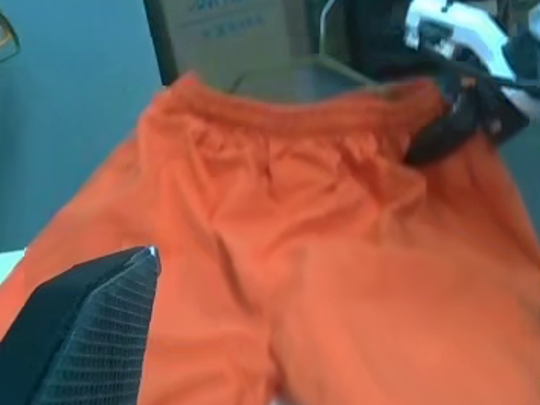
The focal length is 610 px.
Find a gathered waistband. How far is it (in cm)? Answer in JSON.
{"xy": [403, 107], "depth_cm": 44.6}
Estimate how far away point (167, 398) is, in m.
0.318
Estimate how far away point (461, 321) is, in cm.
35.5
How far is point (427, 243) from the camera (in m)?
0.421
